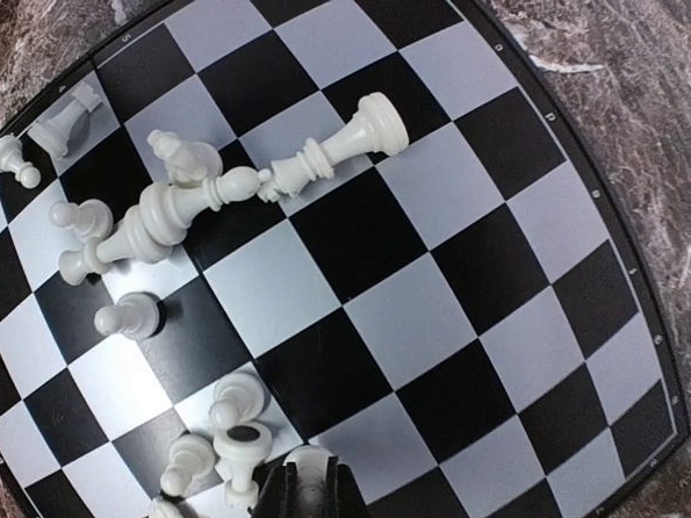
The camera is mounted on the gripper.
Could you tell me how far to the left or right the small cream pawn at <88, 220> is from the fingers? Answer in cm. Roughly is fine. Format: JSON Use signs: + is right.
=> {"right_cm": -7}
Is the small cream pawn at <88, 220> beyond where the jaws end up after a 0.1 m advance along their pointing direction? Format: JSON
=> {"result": false}
